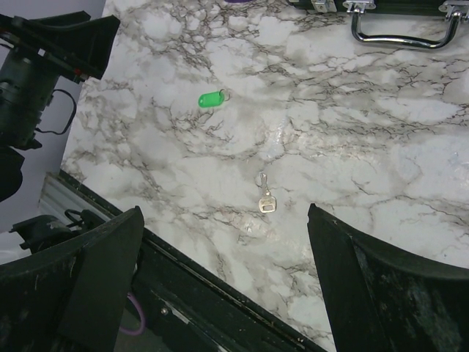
Is the thin silver key located at the right of the gripper, in this picture? Answer in JSON. Answer: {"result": true}
What is the depth gap between the gripper fingertips and the thin silver key, along the approach direction only? [m] Answer in JSON. Answer: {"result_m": 0.142}
